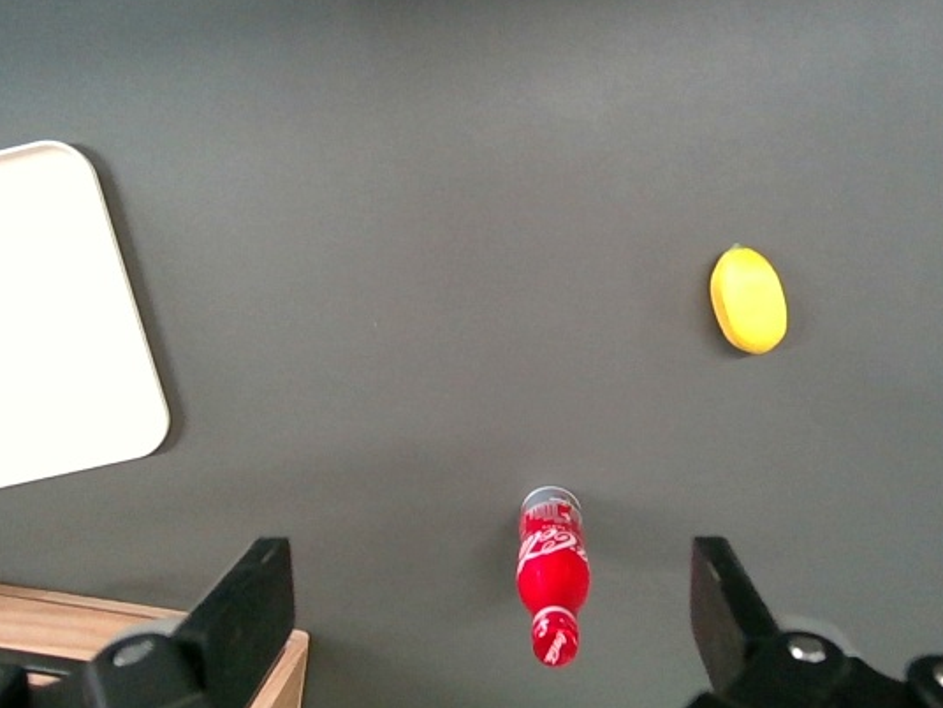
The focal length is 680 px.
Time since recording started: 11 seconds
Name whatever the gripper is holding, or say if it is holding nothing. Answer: It is holding nothing.
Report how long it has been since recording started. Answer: 11 seconds
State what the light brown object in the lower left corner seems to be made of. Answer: It seems to be made of wood.
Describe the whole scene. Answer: A plain grey surface is seen from above, with a yellow lemon-like object on the right and a small red bottle with white lettering near the bottom centre. Part of a white, round-cornered tray or board is at the left edge, and part of a light wooden object is in the lower left. Two black gripper fingers reach in from the bottom corners.
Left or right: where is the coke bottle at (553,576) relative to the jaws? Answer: Right
